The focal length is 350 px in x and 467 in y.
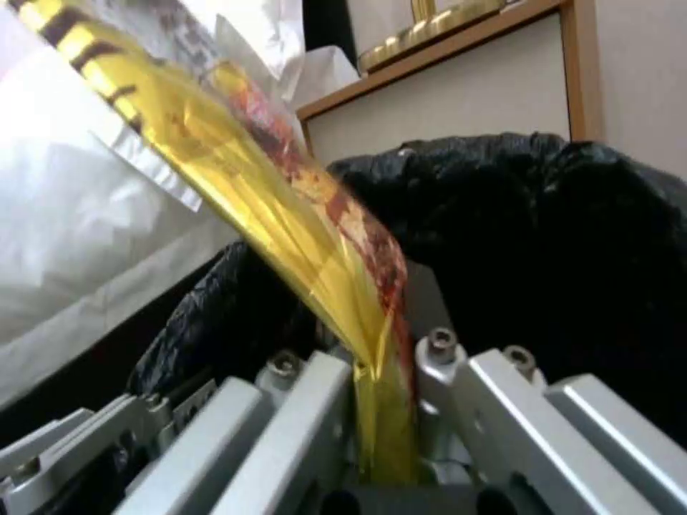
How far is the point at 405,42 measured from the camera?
47.1 cm

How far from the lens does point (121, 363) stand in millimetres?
428

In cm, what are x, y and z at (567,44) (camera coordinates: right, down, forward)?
(22.5, -16.3, 35.0)

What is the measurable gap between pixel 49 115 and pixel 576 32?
56.1 cm

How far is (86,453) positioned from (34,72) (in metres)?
0.467

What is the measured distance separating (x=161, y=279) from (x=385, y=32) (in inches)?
27.23

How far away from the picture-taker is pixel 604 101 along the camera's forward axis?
66.1 centimetres

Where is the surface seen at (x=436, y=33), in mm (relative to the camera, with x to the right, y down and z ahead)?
(120, -221, 453)

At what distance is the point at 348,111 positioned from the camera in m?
0.514

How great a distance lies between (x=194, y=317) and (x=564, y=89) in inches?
15.36

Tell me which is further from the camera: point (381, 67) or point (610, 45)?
point (610, 45)

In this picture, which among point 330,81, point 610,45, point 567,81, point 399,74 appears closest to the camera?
point 567,81

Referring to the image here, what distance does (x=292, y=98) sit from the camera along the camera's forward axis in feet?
2.197

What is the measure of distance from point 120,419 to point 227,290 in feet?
0.229

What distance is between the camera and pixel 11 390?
1.081 ft

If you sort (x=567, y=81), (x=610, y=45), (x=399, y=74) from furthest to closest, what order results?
1. (x=610, y=45)
2. (x=399, y=74)
3. (x=567, y=81)

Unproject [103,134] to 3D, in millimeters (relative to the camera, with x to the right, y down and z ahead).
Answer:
(-280, -107, 397)

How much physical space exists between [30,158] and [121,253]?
10.8 centimetres

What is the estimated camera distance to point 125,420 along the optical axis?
0.378ft

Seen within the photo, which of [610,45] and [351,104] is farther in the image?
[610,45]

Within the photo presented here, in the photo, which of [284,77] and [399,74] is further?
[284,77]

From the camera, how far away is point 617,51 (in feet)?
2.061

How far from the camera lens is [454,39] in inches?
15.71
